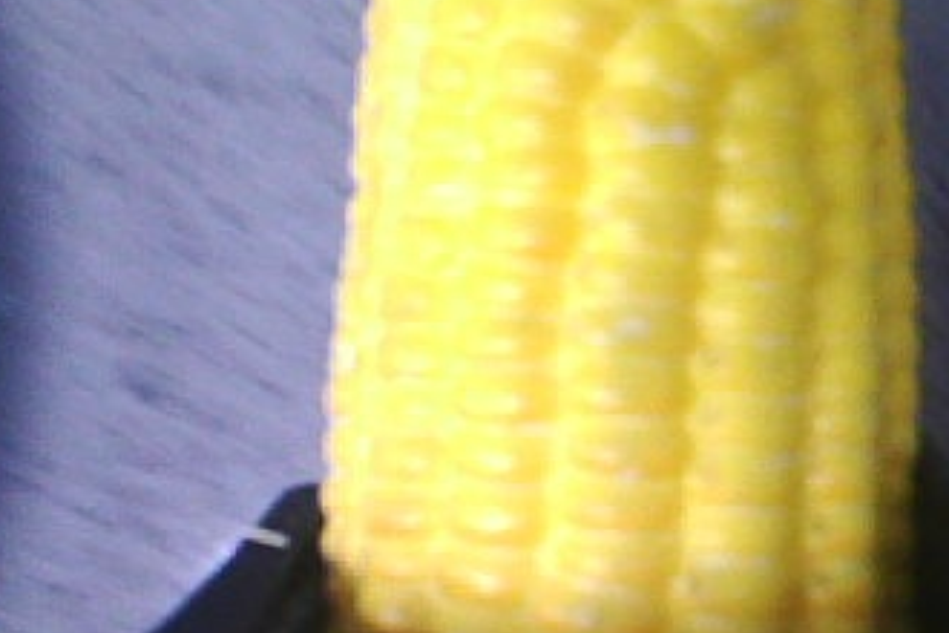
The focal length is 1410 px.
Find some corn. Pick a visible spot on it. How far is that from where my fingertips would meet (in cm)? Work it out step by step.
Where the fingertips would meet: pixel (631, 585), depth: about 11.7 cm
Corn: pixel (625, 375), depth: about 9.5 cm
Forward = object depth - fingertip depth = 9.5 - 11.7 = -2.2 cm
Right of the fingertips: about -0.1 cm
Down from the fingertips: about -2.0 cm
Distance = sqrt(forward^2 + right^2 + down^2) = sqrt((-2.2)^2 + (-0.1)^2 + (-2.0)^2) = 3.0 cm
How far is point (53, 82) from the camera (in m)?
0.193
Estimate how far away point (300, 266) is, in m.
0.181
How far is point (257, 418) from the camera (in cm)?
18.0
